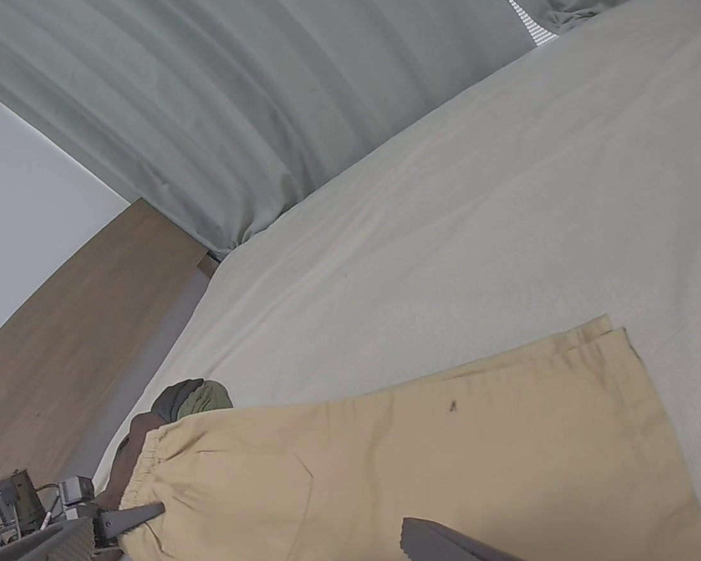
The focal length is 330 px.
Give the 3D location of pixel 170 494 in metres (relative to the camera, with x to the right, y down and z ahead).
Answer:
(-0.176, 0.218, 0.257)

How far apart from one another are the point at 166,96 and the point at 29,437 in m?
1.220

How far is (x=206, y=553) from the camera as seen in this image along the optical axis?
202 mm

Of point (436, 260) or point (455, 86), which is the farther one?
point (455, 86)

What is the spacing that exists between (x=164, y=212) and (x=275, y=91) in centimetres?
68.0

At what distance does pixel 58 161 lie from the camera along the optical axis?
1.065m

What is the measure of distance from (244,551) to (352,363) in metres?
0.236

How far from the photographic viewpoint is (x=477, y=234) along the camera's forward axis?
42.6 cm

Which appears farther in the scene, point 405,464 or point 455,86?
point 455,86

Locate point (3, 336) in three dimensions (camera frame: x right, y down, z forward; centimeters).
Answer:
(-96.7, 10.4, 59.7)

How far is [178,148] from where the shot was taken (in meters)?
1.163

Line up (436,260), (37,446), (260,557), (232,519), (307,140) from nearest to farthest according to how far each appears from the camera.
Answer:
(260,557) → (232,519) → (436,260) → (37,446) → (307,140)

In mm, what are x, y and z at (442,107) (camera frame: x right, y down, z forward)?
(291, -514, 995)

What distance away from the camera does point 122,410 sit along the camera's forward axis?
0.789 m

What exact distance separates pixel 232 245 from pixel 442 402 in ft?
4.251

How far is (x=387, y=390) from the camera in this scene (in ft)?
0.959

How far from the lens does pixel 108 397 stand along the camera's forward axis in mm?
769

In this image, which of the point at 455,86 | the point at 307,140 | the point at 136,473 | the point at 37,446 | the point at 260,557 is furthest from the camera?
the point at 307,140

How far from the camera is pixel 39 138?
40.69 inches

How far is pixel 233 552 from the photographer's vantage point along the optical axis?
201 mm

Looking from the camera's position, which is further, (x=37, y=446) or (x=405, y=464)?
(x=37, y=446)

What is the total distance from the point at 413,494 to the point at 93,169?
160.7 centimetres

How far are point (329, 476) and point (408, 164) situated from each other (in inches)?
27.57
